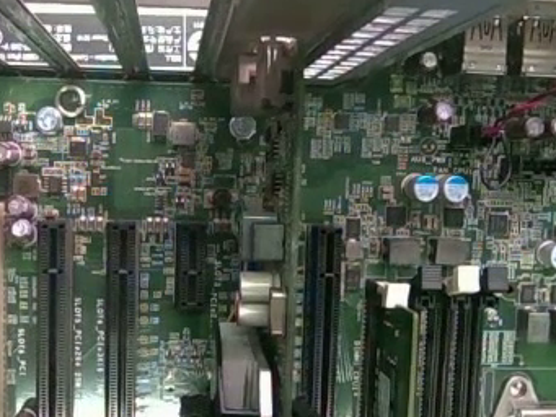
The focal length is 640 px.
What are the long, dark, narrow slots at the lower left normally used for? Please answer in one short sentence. They are used to connect expansion cards.
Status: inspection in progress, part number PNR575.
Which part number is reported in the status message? Part number PNR575
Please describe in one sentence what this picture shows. The picture shows the inside of a computer, with a green motherboard carrying expansion slots, memory slots and many small electronic components.
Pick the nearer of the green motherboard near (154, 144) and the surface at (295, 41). surface at (295, 41)
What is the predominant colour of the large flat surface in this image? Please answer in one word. Green
